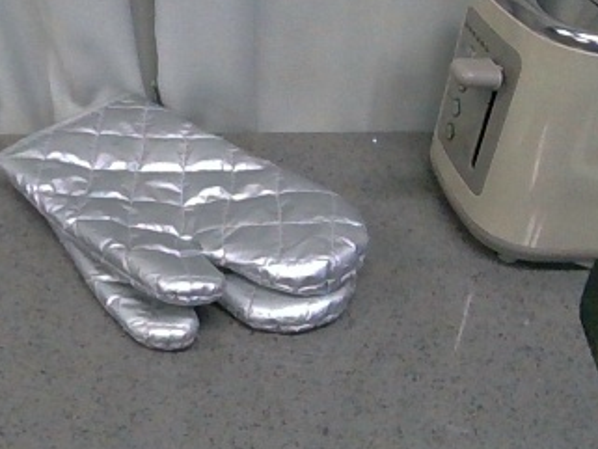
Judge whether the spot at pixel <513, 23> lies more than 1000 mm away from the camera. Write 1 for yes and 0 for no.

0

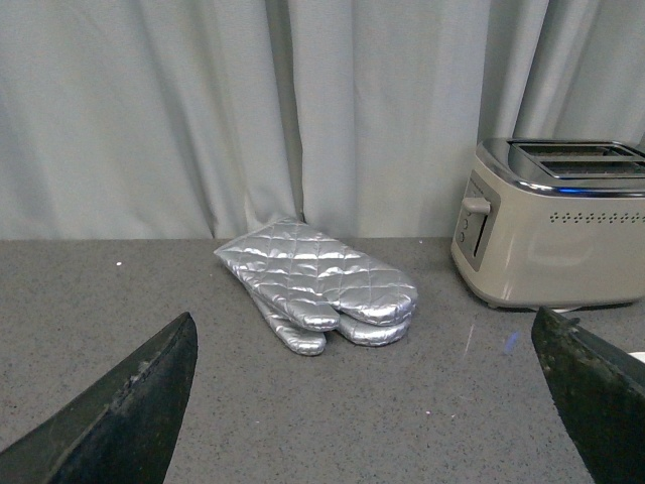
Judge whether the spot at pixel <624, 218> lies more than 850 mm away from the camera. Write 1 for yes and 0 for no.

0

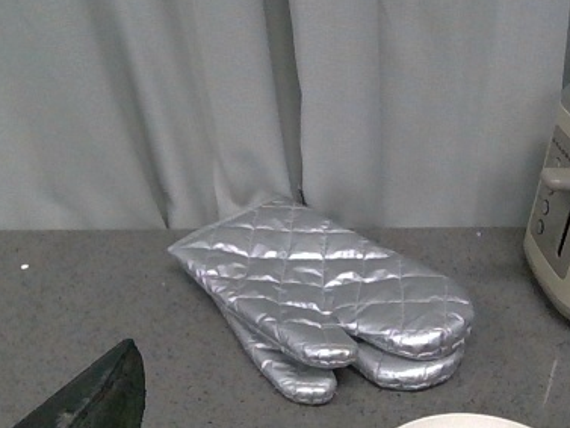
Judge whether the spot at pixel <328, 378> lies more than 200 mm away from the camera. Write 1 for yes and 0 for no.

1

